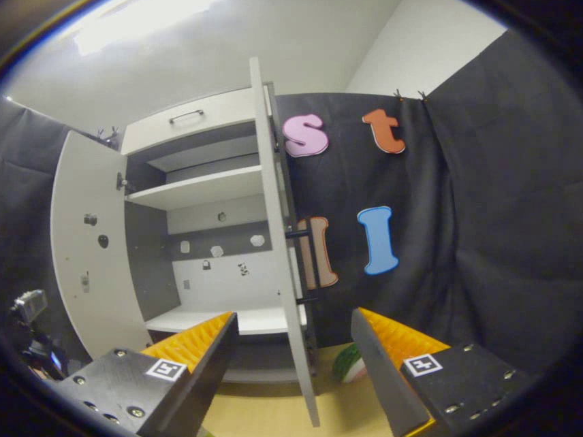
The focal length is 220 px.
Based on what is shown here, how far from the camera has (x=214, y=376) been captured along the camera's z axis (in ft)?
0.26

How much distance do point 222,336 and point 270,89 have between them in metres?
0.69

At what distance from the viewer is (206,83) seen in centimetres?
150.4

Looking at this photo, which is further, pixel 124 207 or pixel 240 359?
pixel 240 359

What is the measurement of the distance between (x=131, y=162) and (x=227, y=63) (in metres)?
1.51

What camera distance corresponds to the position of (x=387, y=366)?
0.231ft

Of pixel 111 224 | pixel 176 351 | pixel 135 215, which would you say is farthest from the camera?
pixel 135 215

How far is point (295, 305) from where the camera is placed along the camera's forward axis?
0.24 meters

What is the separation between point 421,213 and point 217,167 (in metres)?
0.90

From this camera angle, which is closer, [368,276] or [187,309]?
[187,309]

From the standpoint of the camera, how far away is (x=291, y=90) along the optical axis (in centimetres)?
189.0

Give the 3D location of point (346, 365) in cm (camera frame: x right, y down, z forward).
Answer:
(19.1, 57.6, 57.9)

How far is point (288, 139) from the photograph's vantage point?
87.5 cm

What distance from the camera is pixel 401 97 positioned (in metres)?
0.93

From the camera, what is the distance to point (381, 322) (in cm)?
11.6

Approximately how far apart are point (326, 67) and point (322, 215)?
176.8cm

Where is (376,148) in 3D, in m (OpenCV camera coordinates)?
(0.382, -0.360, 0.889)

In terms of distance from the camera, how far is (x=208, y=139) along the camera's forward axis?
605 mm

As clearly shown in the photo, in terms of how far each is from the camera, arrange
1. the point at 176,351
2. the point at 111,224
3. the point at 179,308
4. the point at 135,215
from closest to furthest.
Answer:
1. the point at 176,351
2. the point at 111,224
3. the point at 135,215
4. the point at 179,308

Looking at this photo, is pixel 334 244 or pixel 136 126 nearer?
pixel 136 126

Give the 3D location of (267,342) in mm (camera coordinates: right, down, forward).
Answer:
(-94, 542, 717)

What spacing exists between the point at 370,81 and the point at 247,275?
1855mm

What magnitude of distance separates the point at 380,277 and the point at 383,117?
0.86 metres
